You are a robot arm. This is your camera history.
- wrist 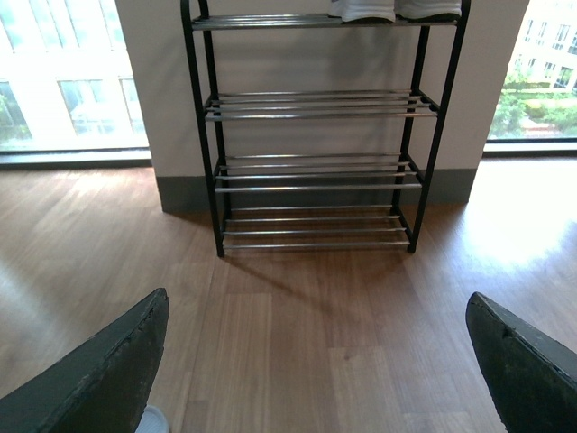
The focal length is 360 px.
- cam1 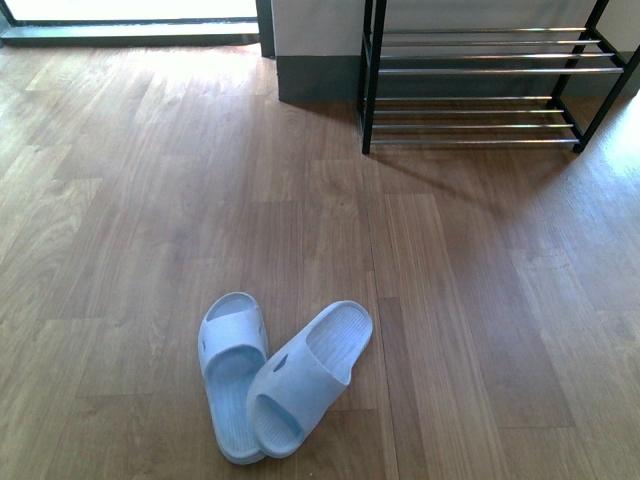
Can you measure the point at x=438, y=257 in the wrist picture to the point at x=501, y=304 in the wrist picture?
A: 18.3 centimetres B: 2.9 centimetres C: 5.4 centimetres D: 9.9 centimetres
A
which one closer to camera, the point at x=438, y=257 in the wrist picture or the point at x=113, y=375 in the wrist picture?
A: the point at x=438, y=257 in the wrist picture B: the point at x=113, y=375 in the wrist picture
B
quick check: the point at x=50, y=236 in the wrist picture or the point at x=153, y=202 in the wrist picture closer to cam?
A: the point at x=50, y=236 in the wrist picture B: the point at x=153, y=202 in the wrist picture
A
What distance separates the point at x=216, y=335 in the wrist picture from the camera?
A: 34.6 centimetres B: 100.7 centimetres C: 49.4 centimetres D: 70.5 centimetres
D
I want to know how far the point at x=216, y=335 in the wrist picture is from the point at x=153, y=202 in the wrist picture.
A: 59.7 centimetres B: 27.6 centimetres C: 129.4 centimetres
A
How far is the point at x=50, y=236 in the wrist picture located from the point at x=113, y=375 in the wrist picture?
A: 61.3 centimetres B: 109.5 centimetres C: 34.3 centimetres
B
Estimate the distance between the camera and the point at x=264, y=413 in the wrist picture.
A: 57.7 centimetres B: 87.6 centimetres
A
